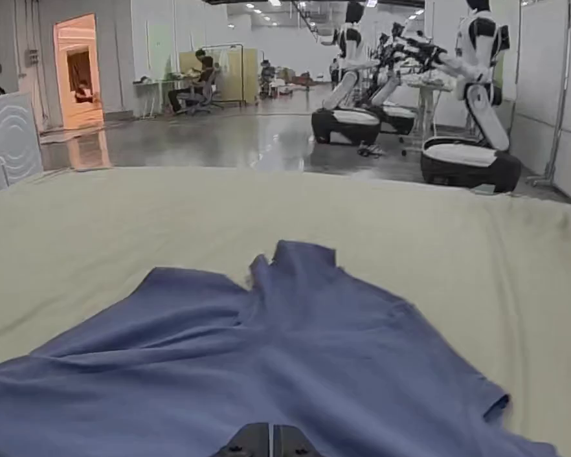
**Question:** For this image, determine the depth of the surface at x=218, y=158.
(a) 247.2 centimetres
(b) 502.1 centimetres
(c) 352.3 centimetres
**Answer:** (c)

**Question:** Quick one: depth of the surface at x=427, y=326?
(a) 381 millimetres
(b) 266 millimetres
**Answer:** (a)

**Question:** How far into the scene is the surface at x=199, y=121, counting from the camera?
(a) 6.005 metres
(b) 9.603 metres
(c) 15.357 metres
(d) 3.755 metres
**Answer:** (a)

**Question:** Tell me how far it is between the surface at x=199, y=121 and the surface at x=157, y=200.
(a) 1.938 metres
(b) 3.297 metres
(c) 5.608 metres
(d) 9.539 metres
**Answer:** (c)

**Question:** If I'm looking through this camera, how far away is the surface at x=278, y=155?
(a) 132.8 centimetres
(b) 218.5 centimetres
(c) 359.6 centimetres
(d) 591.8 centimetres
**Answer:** (c)

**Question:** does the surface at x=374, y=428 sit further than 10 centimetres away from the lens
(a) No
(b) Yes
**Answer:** (b)

